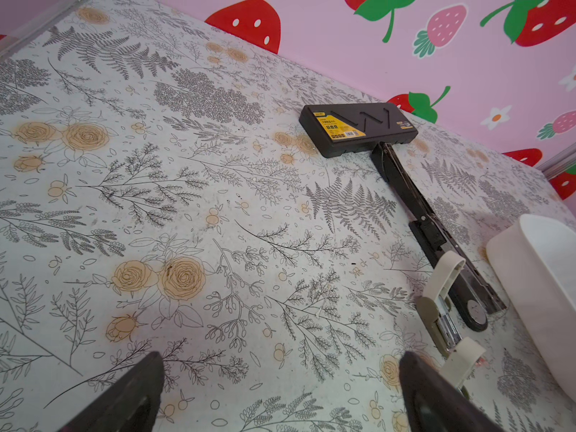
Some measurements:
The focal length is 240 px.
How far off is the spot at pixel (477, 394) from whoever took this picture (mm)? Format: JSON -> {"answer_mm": 261}
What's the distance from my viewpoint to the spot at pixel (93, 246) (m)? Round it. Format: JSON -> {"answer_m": 0.20}
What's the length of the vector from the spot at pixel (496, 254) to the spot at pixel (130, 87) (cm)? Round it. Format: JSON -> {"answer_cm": 57}
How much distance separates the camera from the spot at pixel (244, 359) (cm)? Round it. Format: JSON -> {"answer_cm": 20}
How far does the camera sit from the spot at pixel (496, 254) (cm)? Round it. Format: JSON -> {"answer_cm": 38}
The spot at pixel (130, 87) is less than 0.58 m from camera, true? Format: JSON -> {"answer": true}
